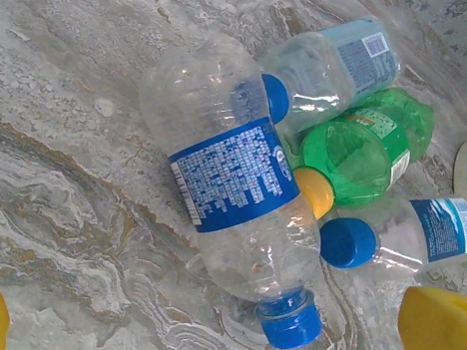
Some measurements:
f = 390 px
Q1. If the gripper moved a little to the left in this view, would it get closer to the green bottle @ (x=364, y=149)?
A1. No.

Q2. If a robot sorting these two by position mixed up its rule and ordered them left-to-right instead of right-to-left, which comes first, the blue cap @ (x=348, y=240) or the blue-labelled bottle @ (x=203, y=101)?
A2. The blue-labelled bottle.

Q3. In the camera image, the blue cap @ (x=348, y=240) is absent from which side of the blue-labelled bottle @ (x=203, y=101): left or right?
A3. Left.

